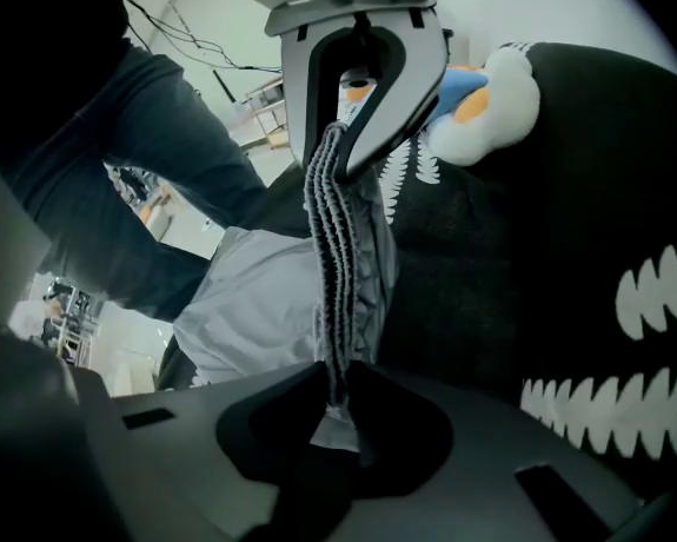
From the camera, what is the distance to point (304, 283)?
230mm

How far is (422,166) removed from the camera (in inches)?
11.57

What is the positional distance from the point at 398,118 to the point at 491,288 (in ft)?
0.651

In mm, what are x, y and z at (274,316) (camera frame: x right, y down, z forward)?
(-82, 58, 217)

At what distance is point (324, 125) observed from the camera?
9.0 cm

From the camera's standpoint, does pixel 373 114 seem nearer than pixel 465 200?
Yes

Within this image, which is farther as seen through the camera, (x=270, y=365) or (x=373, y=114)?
(x=270, y=365)

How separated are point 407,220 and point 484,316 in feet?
0.544

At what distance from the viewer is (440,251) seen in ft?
0.693

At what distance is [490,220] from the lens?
0.668 ft

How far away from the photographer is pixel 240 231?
35.3 centimetres

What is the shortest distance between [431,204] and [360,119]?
0.226 m

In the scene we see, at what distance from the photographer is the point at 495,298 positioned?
0.157 metres

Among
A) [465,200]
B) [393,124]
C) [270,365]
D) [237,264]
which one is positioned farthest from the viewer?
[237,264]

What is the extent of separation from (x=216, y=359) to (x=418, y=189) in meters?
0.412

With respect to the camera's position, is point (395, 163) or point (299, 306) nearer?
point (299, 306)

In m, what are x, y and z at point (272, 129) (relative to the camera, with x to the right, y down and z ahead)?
(-0.799, -1.723, 1.761)

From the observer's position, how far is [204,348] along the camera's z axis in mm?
219

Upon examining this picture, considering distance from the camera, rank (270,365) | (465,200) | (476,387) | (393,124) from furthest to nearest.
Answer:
(465,200) > (270,365) > (476,387) > (393,124)

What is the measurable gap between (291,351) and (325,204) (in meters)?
0.160

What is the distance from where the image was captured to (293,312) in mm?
212

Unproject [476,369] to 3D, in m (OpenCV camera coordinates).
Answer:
(0.130, 0.092, 0.128)

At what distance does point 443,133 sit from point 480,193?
164 millimetres
